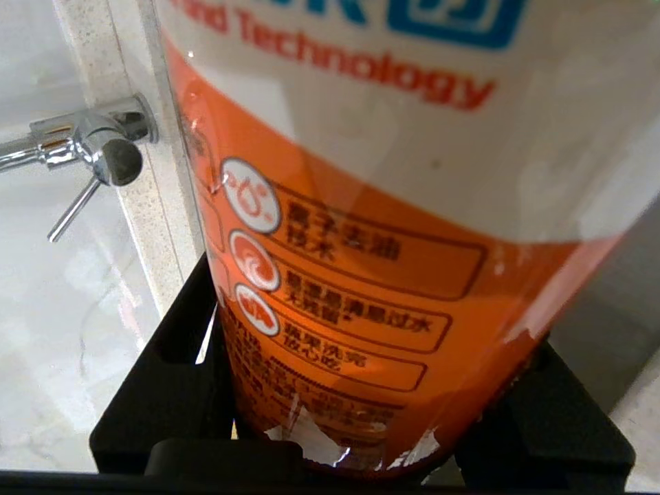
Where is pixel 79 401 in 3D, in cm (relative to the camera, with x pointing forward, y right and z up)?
(65.8, -39.1, -24.1)

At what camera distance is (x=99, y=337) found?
62.4cm

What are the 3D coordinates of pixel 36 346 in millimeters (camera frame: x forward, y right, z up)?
(566, -396, -133)

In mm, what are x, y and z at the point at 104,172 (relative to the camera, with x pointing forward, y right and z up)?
(380, -200, 67)

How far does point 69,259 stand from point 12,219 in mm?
86

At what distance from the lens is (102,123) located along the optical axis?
15.69 inches

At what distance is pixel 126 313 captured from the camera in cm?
63.2

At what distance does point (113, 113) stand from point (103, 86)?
45 mm

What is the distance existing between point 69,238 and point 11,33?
231 millimetres

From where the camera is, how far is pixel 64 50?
415 mm

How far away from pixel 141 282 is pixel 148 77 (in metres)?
0.321

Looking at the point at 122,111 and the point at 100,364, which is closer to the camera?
the point at 122,111

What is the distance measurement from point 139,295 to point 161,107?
1.085 feet

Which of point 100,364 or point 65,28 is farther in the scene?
point 100,364

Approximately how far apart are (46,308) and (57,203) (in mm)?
153

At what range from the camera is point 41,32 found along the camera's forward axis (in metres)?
0.397

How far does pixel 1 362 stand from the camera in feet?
1.787

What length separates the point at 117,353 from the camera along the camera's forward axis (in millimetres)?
660

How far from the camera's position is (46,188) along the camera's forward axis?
471 mm

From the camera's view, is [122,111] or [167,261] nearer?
[122,111]

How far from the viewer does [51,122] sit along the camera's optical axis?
397 millimetres
